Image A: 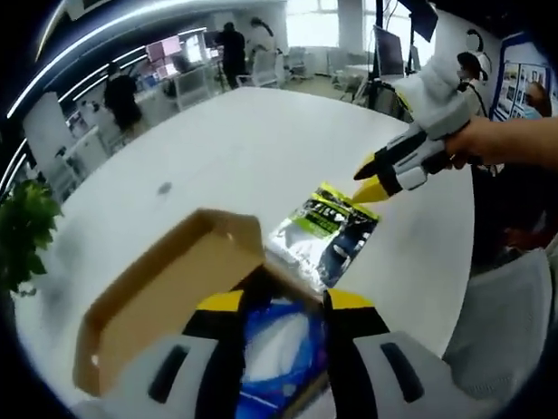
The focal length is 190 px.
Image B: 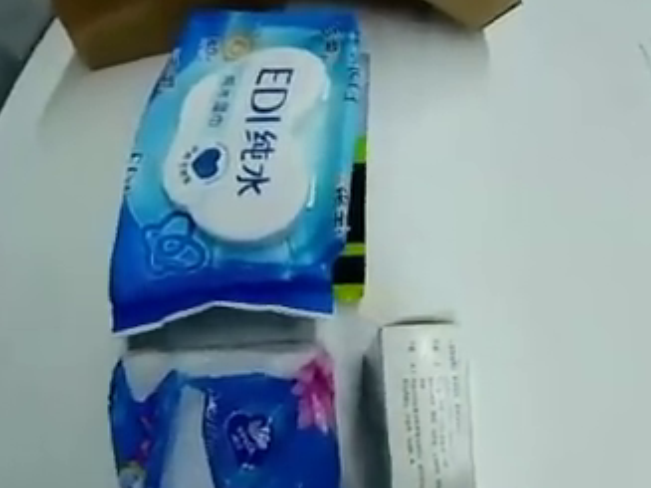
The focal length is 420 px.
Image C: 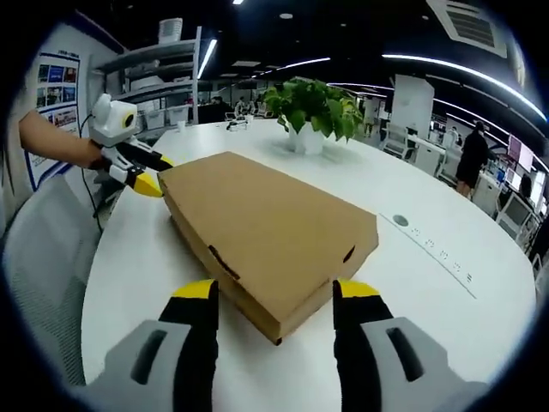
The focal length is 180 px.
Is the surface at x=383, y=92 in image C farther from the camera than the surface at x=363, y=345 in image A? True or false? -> True
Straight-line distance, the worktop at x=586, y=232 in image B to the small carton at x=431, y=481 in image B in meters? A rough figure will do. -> Approximately 0.17m
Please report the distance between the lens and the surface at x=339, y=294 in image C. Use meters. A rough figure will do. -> Approximately 0.09m
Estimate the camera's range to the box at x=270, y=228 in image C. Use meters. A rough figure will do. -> Approximately 0.15m
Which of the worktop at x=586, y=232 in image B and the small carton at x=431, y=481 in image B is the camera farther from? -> The worktop
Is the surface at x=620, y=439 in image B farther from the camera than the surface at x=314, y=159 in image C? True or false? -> False
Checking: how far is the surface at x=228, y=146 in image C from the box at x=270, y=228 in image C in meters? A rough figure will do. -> Approximately 0.67m
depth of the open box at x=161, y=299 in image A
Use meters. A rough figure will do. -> Approximately 0.20m
